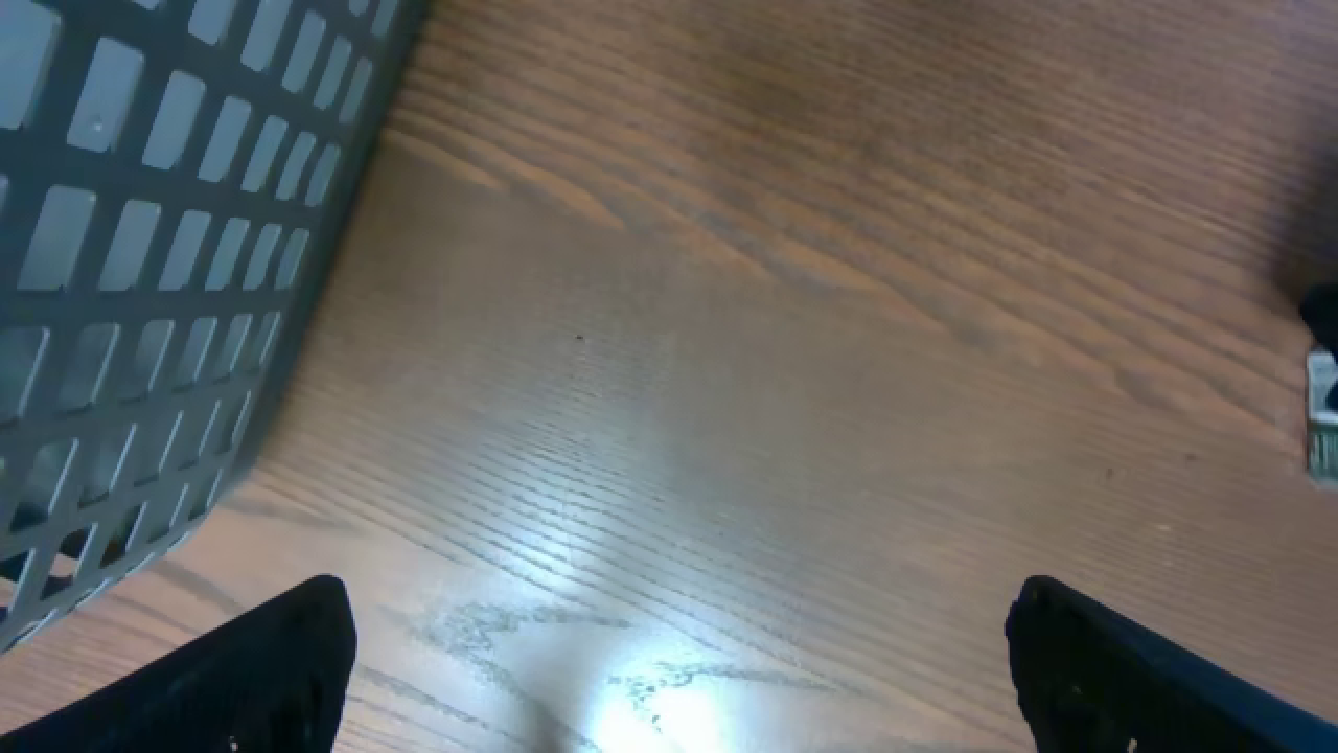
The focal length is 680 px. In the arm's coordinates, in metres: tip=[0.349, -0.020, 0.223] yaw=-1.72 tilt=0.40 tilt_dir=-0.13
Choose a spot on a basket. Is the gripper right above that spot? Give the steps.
Basket: at (147, 272)
Where the gripper would land: (676, 419)
Error right in the picture ≈ -0.153 m
Error up in the picture ≈ 0.057 m
Picture right, in the arm's axes = (cos(yaw), sin(yaw)) = (cos(-1.72), sin(-1.72)) = (-0.149, -0.989)
Picture up, in the arm's axes = (-sin(yaw), cos(yaw)) = (0.989, -0.149)
Move = error right * picture right + error up * picture up = -0.153 * (-0.149, -0.989) + 0.057 * (0.989, -0.149) = (0.079, 0.143) m
Goal = tip + move = (0.349, -0.020) + (0.079, 0.143) = (0.428, 0.123) m
Distance to move = sqrt(0.079^2 + 0.143^2) = 0.163 m
Lined up (within 0.02 m)? 0.163 >= 0.02, so no
